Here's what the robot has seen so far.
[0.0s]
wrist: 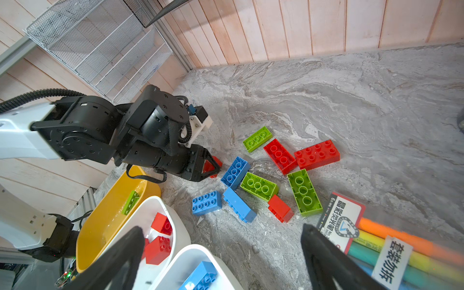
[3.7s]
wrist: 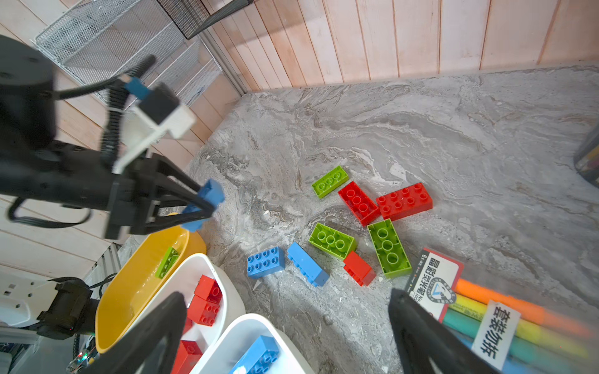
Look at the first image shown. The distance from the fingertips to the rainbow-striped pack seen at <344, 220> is 215 mm.
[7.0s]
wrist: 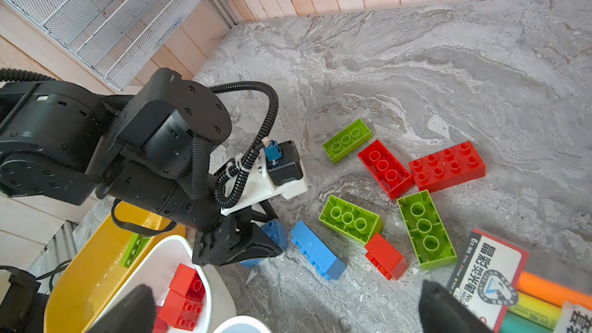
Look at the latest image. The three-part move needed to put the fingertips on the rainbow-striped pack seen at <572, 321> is 199 mm to the right, 99 mm down and 52 mm forward.
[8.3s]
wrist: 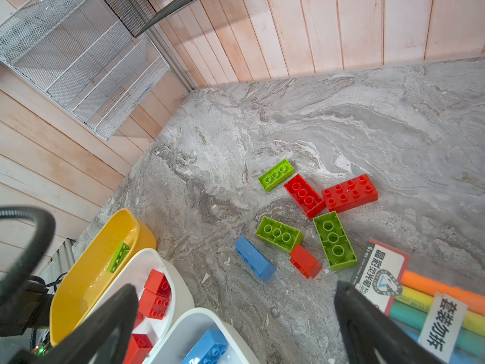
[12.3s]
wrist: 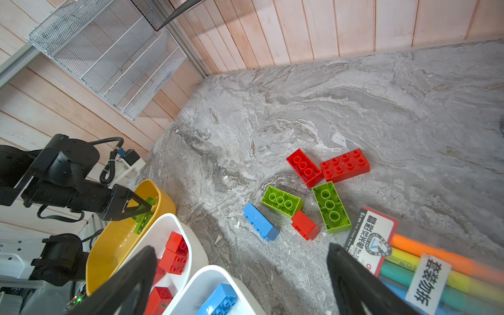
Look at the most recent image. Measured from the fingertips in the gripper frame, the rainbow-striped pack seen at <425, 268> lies 194 mm to the right, 94 mm down and 50 mm forward.
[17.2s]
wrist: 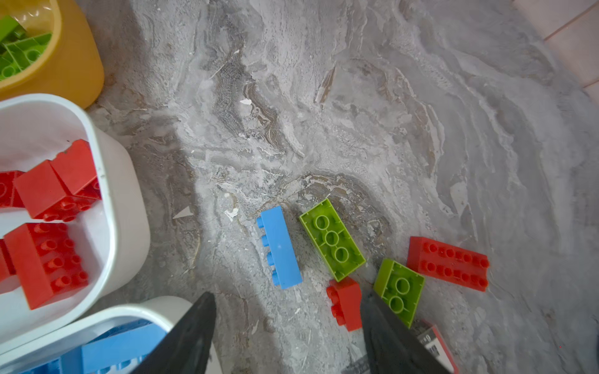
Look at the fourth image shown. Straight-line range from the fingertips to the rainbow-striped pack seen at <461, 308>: 229 mm.
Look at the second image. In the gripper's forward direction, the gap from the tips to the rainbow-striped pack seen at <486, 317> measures 59 mm.
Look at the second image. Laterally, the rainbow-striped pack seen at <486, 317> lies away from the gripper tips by 191 mm to the right.
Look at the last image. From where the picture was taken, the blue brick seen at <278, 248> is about 181 mm away.
